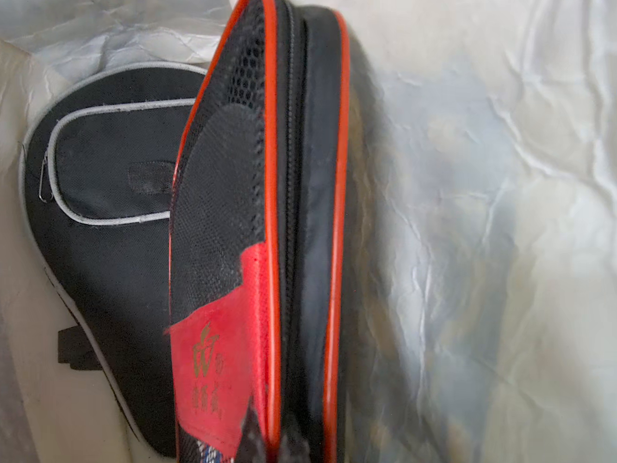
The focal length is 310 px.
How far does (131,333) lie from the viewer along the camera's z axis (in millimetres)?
209

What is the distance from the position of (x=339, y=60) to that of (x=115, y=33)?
16.2cm

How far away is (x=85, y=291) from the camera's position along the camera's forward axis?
203 mm

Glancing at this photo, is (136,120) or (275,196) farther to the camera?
(136,120)

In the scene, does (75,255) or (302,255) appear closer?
(302,255)

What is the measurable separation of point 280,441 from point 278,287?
0.04 m

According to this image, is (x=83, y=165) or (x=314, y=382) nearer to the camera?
(x=314, y=382)

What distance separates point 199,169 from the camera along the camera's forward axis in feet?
0.44

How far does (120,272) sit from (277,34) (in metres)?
0.19

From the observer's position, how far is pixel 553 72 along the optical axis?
0.267 feet

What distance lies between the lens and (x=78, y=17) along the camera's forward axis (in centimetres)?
15.8

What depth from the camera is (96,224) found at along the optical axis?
0.20 m

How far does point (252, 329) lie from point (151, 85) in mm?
179

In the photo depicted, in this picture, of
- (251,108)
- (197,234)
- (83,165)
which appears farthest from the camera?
(83,165)

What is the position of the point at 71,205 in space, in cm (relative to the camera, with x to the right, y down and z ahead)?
(-15.8, -1.6, 18.9)

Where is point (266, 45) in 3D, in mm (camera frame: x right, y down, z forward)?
(-12, -48, 88)

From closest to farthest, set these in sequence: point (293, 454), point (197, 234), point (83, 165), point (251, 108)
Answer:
point (293, 454) < point (251, 108) < point (197, 234) < point (83, 165)

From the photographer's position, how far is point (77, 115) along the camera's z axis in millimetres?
185

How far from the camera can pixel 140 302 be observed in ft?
0.69

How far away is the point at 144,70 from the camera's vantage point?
0.19 meters

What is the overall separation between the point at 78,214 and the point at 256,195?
16.9 cm

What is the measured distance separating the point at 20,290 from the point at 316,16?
251mm

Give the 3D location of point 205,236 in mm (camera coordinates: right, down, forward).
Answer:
(-44, 2, 128)
